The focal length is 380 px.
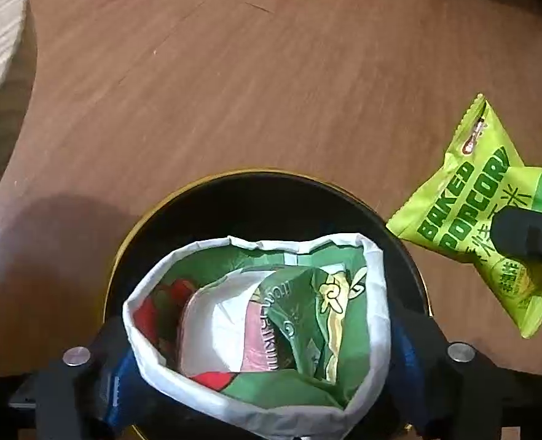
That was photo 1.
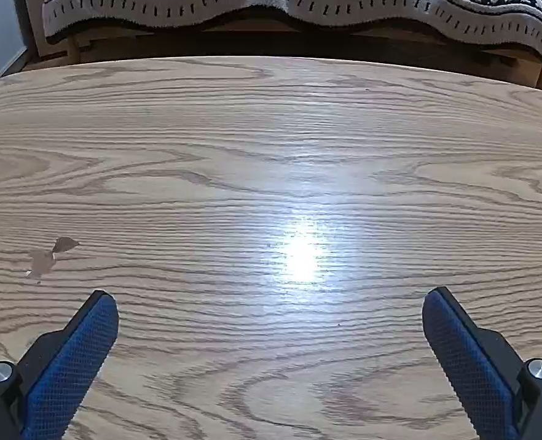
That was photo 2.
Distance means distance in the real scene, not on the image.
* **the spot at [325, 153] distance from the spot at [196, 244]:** 0.134 meters
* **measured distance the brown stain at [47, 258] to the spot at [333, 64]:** 0.365 meters
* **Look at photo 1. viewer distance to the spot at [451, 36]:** 0.997 meters
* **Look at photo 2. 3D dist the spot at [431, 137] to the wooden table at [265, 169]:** 0.166 meters
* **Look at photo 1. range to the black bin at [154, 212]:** 0.258 meters
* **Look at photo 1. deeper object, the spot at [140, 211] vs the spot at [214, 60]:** the spot at [214, 60]
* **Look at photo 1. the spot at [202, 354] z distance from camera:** 0.083 meters
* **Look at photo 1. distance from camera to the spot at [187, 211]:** 0.286 meters
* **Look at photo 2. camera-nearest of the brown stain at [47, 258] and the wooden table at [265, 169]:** the brown stain
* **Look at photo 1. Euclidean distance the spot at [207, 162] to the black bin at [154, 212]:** 0.349 meters
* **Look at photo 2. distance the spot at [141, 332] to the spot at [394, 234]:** 0.178 meters
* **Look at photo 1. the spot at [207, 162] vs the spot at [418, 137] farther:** the spot at [418, 137]
